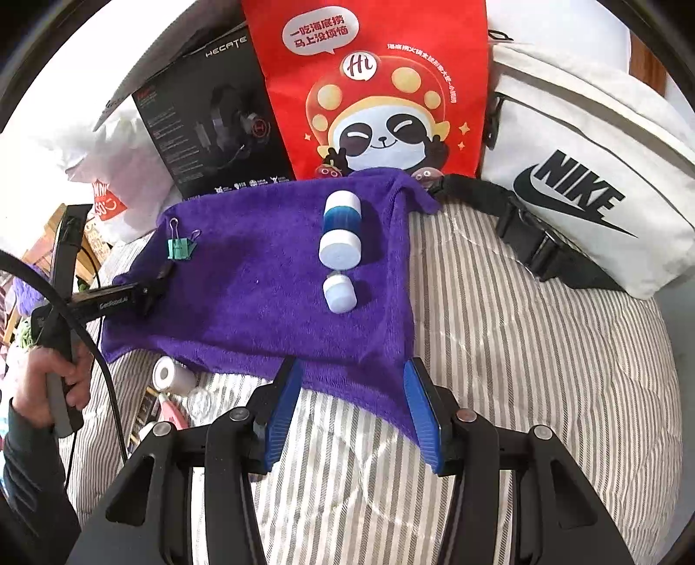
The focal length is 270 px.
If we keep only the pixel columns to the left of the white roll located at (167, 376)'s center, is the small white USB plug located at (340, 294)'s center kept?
no
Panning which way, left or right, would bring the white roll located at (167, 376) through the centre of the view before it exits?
left
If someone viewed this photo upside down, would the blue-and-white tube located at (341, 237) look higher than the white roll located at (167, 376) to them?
no
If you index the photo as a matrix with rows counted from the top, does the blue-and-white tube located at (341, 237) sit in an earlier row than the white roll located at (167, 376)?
yes
